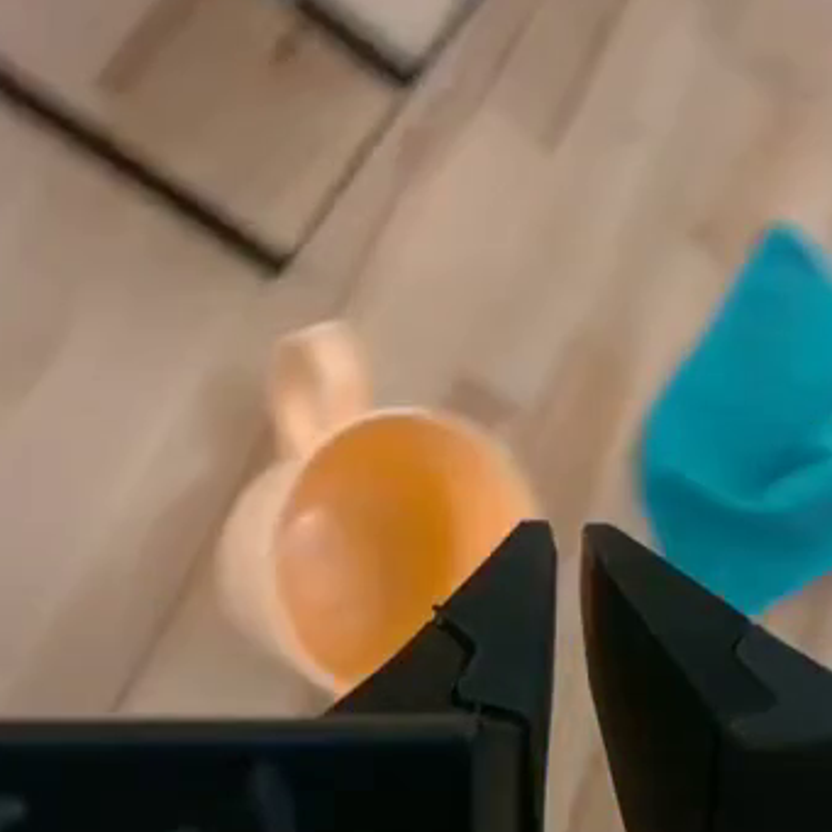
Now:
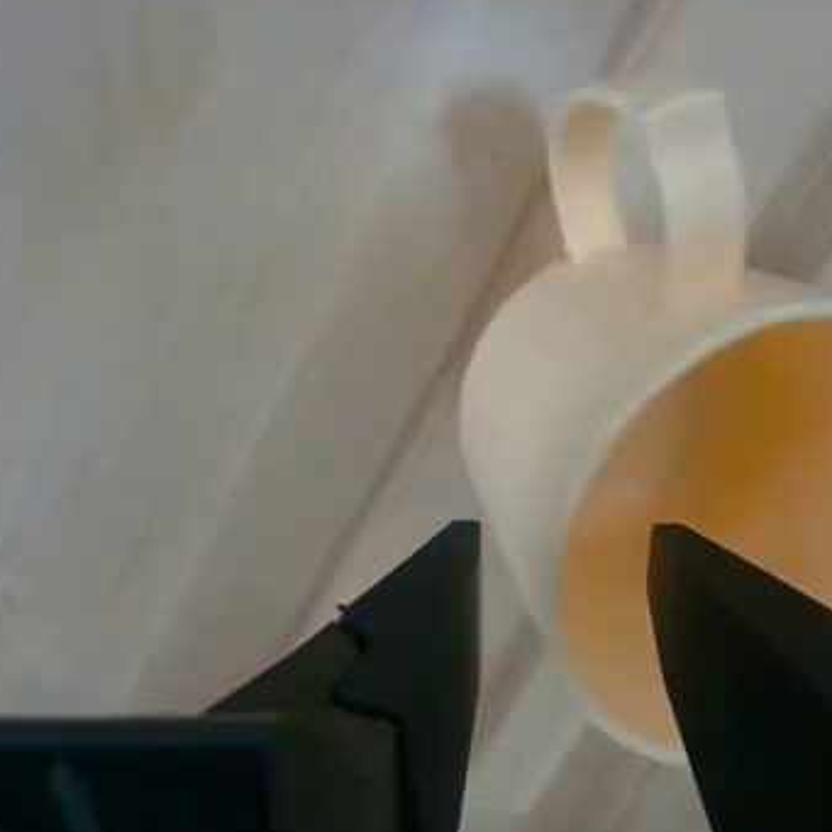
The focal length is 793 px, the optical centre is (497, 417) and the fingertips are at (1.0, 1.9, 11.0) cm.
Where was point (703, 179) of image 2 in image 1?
[339, 365]
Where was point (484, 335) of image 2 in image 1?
[233, 515]
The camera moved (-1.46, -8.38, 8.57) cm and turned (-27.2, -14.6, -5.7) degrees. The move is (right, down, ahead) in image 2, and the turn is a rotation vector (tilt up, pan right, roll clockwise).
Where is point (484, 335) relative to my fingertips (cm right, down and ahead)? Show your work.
Match in image 1: (233, 515)
Lens distortion: small
With the camera's turn undone = (233, 515) rotated by (27.2, 14.6, 5.7) degrees = (449, 112)
Parallax in y = 112 - 335 = -223 px
Pixels from centre = 112 - 417 = -305 px
Depth = (focal length * move down - pixels from centre * move ahead) / parallax = (793 * (-8.38) - (-305) * 8.57) / (-223) = (-6645.34 - (-2613.85)) / (-223) = -4031.49 / (-223) = 18.1 cm
Right of the camera = (x - centre x) * depth / focal length = (484 - 497) * 18.1 / 793 = -0.3 cm
Down from the camera = (y - centre y) * depth / focal length = (335 - 417) * 18.1 / 793 = -1.9 cm
From the fingertips = (right, down, depth) - fingertips = (-0.3, -1.9, 18.1) - (1.0, 1.9, 11.0) = (-1.3, -3.8, 7.1) cm
Would the fingertips close on that exact spot? no
